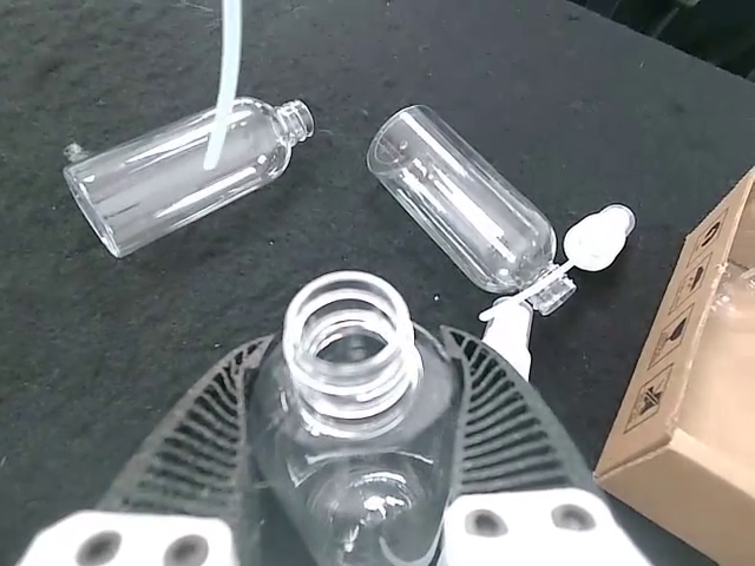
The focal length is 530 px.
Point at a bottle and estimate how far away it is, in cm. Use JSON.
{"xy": [148, 188], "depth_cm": 21.7}
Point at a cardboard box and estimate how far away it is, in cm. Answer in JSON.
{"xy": [677, 460], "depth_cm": 16.1}
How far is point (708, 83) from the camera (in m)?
0.34
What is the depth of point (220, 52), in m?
0.31
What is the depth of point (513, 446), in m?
0.10
